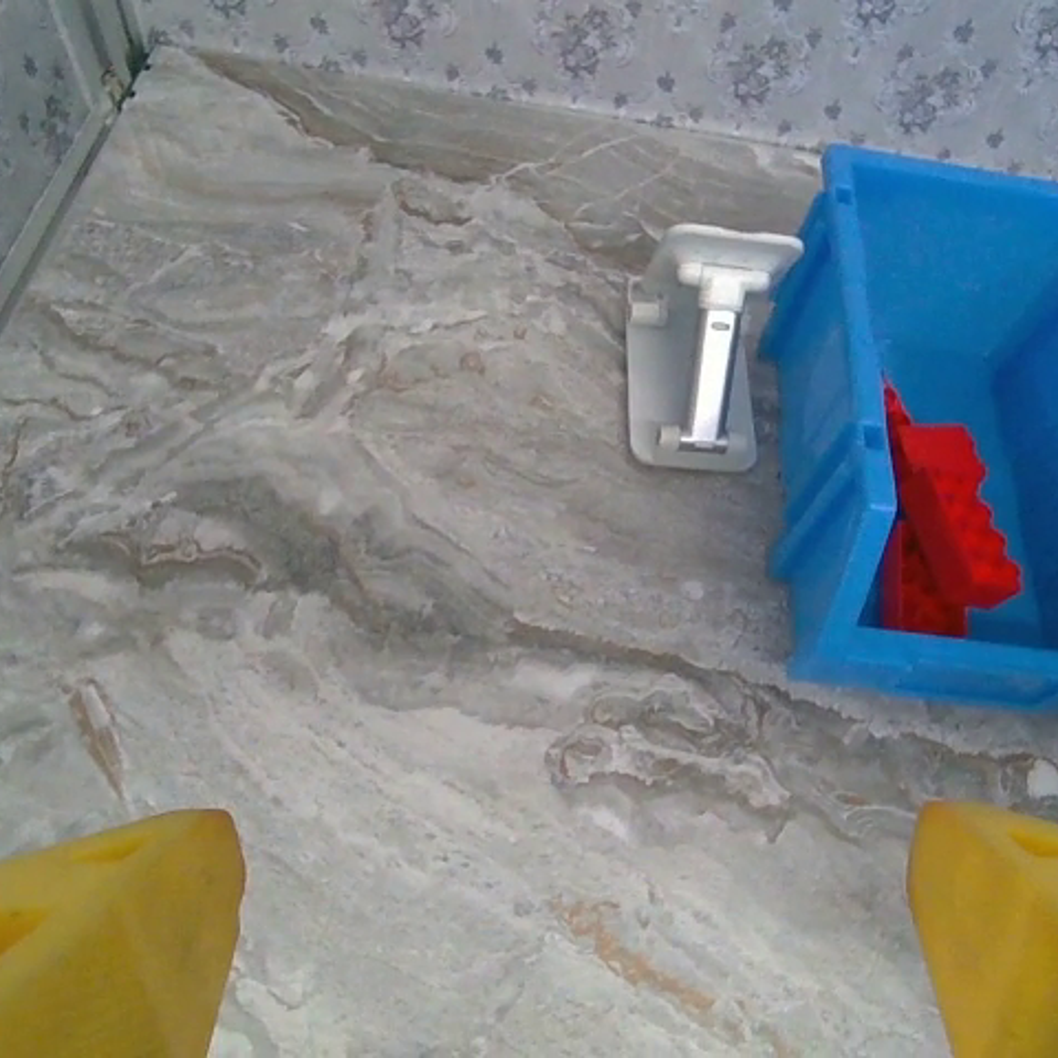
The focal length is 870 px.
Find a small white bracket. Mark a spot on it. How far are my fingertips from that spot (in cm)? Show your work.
Where the fingertips would meet: pixel (571, 855), depth ~ 9.3 cm
Small white bracket: pixel (688, 380), depth ~ 45.9 cm
Forward = object depth - fingertip depth = 45.9 - 9.3 = 36.6 cm
Right of the fingertips ~ 6.7 cm
Down from the fingertips ~ -11.5 cm
Total distance = sqrt(forward**2 + right**2 + down**2) = sqrt(36.6**2 + 6.7**2 + (-11.5)**2) = 38.9 cm
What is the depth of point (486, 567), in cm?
40.4
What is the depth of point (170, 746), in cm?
34.8
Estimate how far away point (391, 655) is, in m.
0.378
